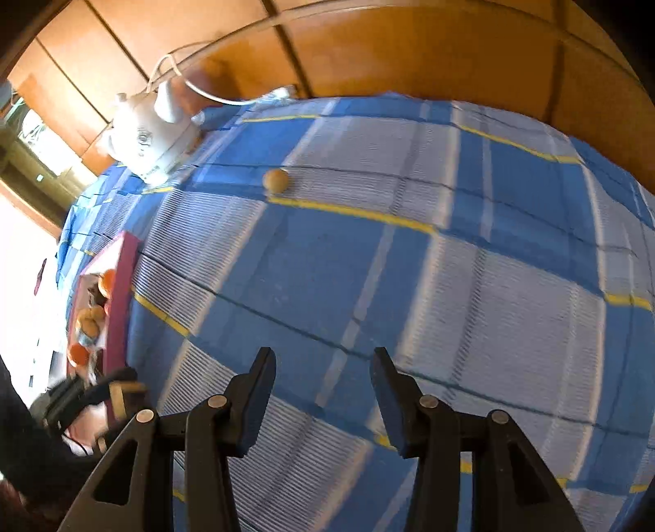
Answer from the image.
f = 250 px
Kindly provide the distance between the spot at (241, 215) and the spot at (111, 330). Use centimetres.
20.6 centimetres.
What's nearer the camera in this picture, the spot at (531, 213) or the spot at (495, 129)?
The spot at (531, 213).
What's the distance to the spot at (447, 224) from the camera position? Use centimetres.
17.7 centimetres.
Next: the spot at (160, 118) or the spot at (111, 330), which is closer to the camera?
The spot at (111, 330).
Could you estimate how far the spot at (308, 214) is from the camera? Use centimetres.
22.2 centimetres.
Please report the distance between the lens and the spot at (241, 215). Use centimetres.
24.7 centimetres.
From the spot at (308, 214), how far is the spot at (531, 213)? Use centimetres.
20.6 centimetres.
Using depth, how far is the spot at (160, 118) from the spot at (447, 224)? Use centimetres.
43.7 centimetres.
